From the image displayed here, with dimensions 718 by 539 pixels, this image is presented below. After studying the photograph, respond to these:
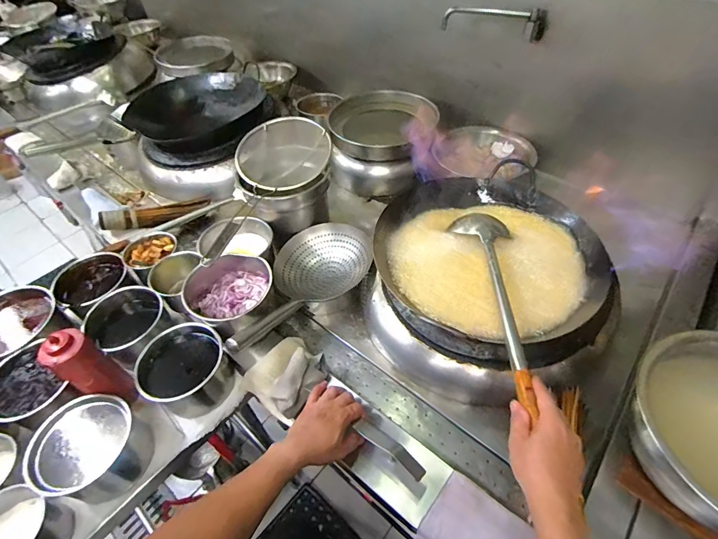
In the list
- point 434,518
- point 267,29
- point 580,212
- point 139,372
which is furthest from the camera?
point 267,29

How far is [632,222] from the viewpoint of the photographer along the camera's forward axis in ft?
2.618

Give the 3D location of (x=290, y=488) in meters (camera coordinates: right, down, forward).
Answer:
(-0.244, 0.780, 1.354)

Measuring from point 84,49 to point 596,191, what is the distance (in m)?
2.039

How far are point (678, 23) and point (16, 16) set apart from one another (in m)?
2.807

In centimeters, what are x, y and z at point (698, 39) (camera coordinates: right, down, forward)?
(80.2, -54.2, 89.5)

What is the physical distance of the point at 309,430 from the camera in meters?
0.573

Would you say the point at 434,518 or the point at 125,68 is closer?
the point at 434,518

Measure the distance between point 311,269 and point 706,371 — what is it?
0.783 metres

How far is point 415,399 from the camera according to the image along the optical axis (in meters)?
0.747

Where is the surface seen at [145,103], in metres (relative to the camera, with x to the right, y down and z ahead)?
(-0.715, -0.557, 1.271)

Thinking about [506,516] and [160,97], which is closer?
[506,516]

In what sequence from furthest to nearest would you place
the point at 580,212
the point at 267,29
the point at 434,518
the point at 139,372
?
the point at 267,29, the point at 580,212, the point at 139,372, the point at 434,518

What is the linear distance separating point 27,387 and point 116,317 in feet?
0.636

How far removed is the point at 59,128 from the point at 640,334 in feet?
6.992

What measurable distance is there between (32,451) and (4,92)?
6.211ft

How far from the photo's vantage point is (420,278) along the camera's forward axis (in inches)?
28.86

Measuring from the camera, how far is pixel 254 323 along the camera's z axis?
28.39 inches

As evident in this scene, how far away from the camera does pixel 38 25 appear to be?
6.175 feet

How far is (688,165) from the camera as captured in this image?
98.5 centimetres

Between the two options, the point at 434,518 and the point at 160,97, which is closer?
the point at 434,518

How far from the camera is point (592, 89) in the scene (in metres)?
1.098

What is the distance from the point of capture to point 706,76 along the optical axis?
906mm
